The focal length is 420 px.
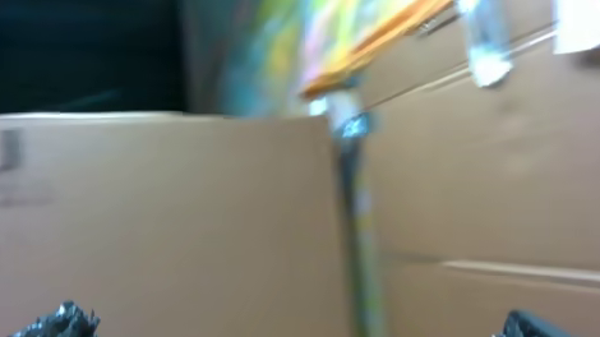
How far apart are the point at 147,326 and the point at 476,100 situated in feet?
2.13

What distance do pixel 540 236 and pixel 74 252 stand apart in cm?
69.9

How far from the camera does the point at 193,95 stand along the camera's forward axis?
229.2cm

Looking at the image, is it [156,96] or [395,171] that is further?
[156,96]

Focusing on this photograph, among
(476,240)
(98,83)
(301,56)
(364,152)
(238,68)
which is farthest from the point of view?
(98,83)

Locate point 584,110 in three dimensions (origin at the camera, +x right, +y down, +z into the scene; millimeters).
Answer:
(339, -69, 491)

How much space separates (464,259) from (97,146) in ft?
2.09

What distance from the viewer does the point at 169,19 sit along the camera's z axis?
7.813 feet

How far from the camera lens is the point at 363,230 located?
35.45 inches

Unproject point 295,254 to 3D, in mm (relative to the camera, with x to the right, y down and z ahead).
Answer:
(-9, 170, 816)

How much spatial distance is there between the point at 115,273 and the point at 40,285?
0.11 meters

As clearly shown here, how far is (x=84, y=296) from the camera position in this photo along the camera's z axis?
66.4 centimetres

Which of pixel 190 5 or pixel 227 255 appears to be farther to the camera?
pixel 190 5

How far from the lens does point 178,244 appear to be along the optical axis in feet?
2.39

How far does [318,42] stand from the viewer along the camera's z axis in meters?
1.05

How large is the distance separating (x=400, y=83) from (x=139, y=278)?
581 millimetres

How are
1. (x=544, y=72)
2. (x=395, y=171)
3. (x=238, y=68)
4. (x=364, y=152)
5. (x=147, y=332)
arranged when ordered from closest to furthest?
(x=544, y=72)
(x=147, y=332)
(x=395, y=171)
(x=364, y=152)
(x=238, y=68)

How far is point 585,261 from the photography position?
499 millimetres

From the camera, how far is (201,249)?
2.444 feet

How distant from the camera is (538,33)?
536mm

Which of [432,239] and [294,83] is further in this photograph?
[294,83]

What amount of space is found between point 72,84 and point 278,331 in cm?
192.0

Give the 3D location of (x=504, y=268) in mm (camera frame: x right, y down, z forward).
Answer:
(302, 148, 603)
